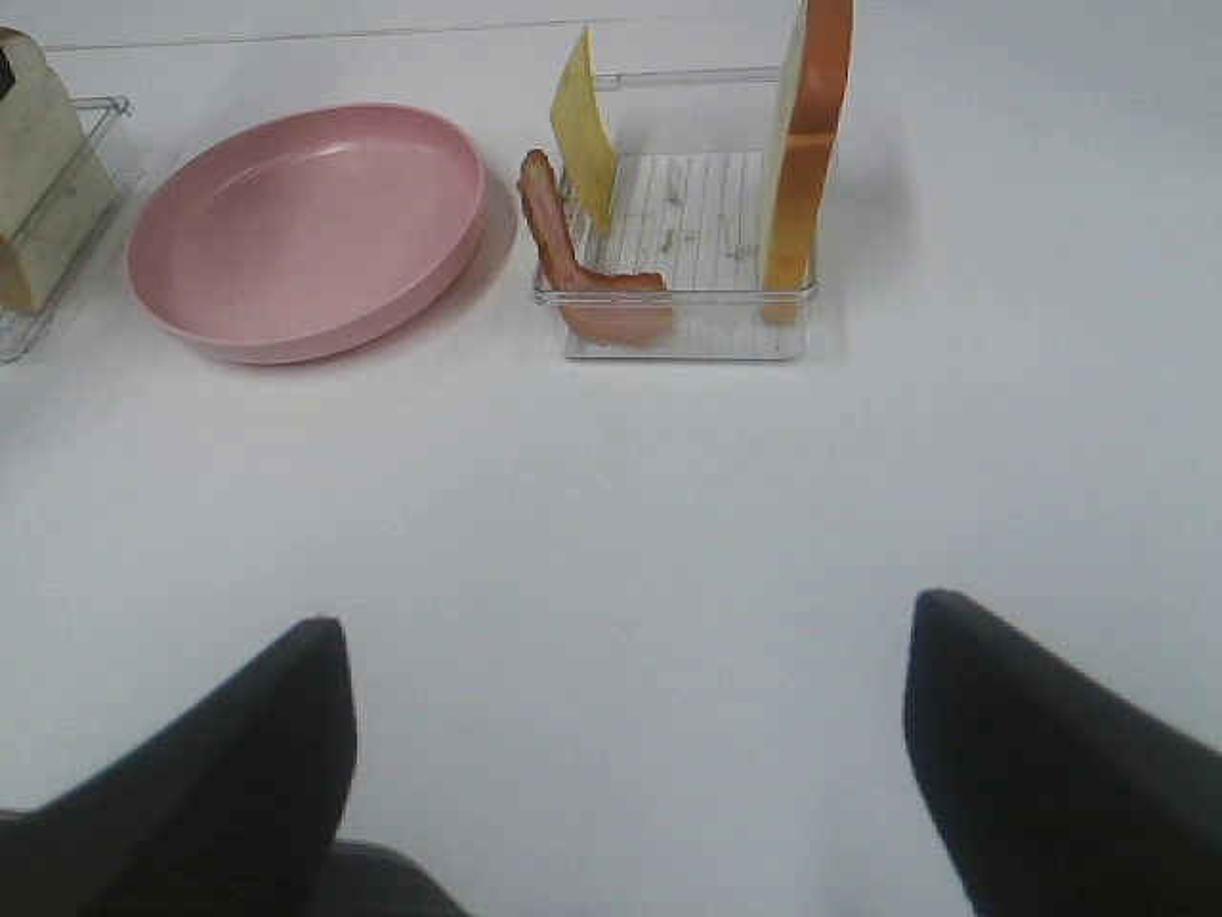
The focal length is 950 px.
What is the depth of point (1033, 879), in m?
0.09
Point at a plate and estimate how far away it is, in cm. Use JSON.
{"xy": [308, 230], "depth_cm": 56.9}
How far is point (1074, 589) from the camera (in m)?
0.37
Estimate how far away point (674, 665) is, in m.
0.37
